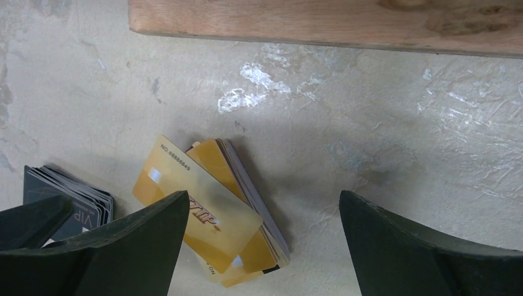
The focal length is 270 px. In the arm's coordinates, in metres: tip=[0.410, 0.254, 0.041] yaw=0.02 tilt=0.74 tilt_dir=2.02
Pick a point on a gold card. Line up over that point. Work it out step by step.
Gold card: pixel (224, 222)
Going straight down, the gripper lands at: (278, 186)
Offset right in the image: about -0.028 m
Offset up in the image: about -0.020 m
Image right, in the arm's axes = (cos(yaw), sin(yaw)) = (cos(0.02), sin(0.02)) = (1.000, 0.020)
Image up, in the arm's axes = (-sin(yaw), cos(yaw)) = (-0.020, 1.000)
Move = offset right * image right + offset up * image up = -0.028 * (1.000, 0.020) + (-0.020) * (-0.020, 1.000) = (-0.028, -0.021) m
New position = tip + move = (0.410, 0.254) + (-0.028, -0.021) = (0.382, 0.233) m
Length of the move = sqrt((-0.028)^2 + (-0.021)^2) = 0.035 m
Lined up before the move (within 0.02 m)? 0.035 >= 0.02, so no
